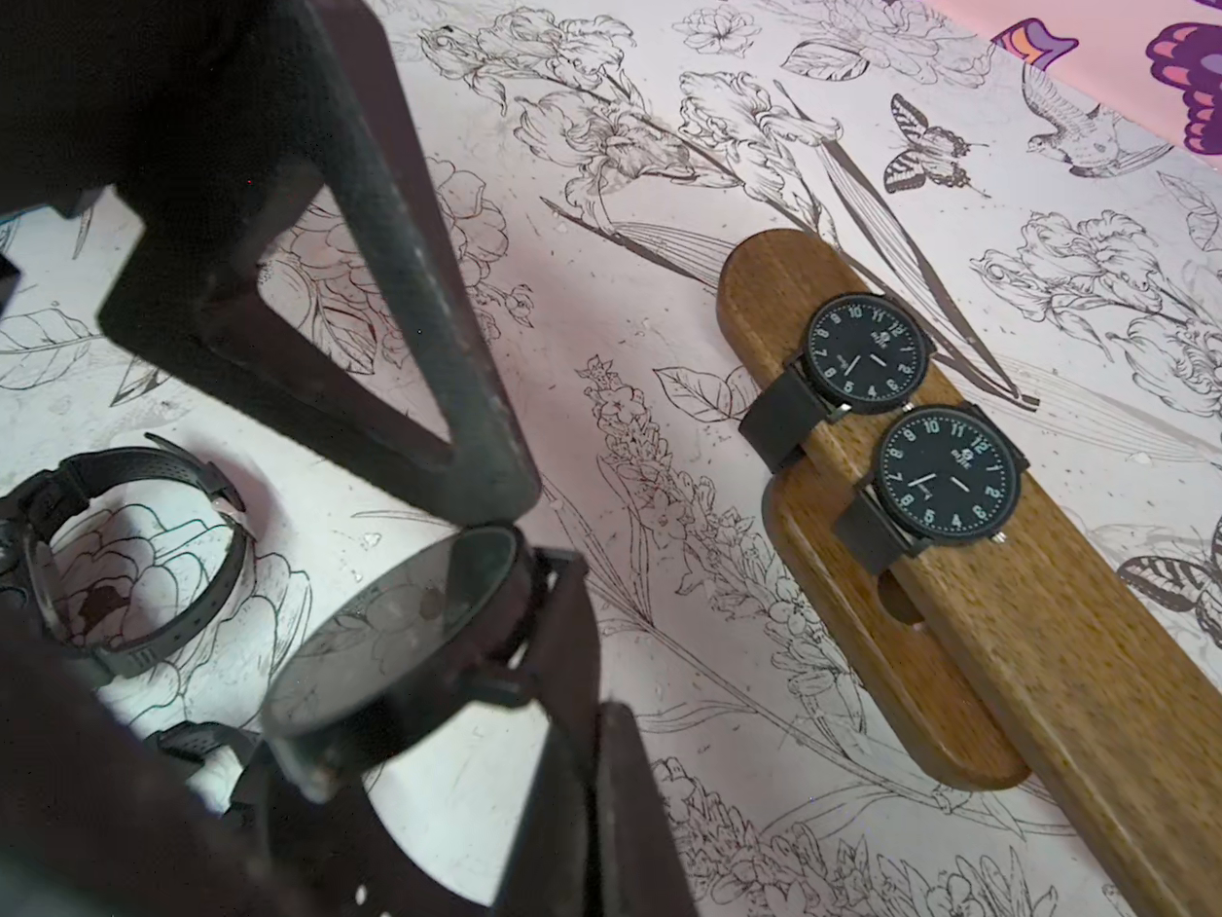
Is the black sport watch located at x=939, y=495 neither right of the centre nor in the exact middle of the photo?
no
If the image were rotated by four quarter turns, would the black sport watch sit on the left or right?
right
